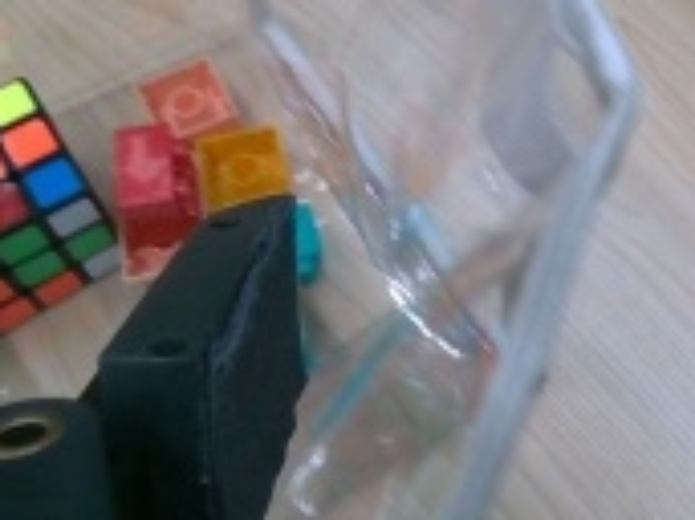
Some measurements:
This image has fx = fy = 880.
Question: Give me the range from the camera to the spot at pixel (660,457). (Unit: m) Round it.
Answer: about 0.31 m

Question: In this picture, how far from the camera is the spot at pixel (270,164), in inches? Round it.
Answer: about 13 in

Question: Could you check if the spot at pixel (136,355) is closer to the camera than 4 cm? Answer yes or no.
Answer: no

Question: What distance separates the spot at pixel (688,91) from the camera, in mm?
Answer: about 371 mm

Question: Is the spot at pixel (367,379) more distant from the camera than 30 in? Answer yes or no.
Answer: no

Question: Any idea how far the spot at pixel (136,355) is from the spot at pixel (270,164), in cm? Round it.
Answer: about 27 cm

